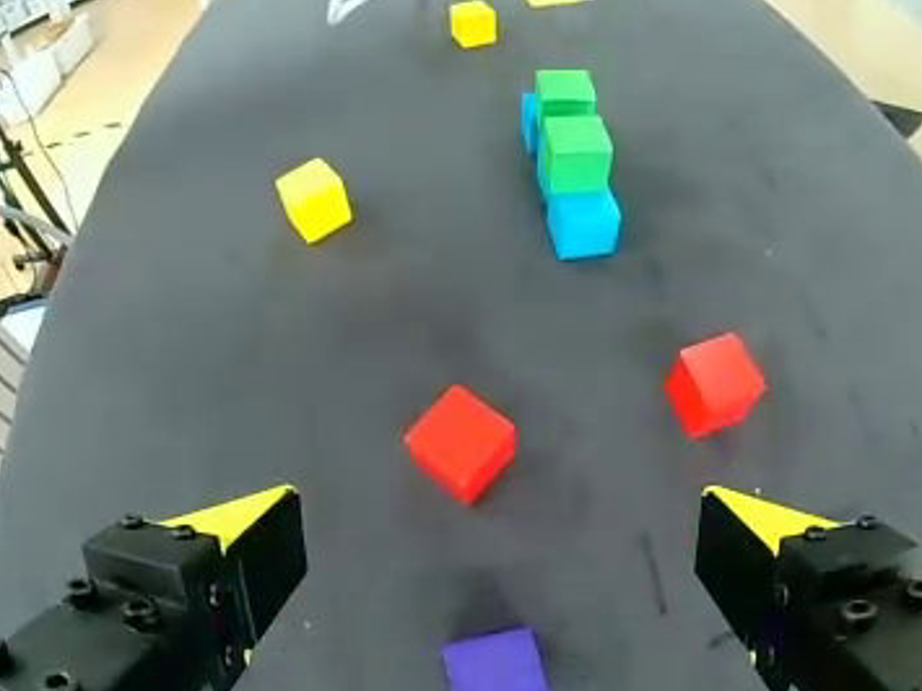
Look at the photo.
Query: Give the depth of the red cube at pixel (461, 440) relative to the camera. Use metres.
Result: around 0.198m
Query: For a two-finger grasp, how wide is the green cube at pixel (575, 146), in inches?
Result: around 1.4in
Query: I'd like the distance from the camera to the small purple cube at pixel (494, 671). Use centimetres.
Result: around 14.7cm
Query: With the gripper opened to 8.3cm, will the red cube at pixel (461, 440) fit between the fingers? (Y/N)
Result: Y
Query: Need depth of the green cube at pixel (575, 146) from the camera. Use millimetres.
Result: around 257mm
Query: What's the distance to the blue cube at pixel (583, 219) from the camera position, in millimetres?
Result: around 271mm
